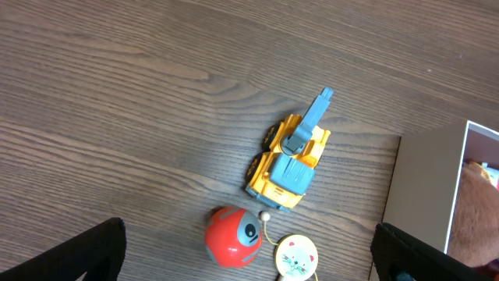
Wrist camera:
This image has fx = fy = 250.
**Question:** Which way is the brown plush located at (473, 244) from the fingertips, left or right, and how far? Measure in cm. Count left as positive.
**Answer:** -22.3

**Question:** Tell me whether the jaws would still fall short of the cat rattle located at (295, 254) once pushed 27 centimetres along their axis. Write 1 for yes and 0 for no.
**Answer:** 0

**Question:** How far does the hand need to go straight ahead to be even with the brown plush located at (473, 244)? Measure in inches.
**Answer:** 4.3

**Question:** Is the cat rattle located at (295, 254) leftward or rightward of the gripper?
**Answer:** right

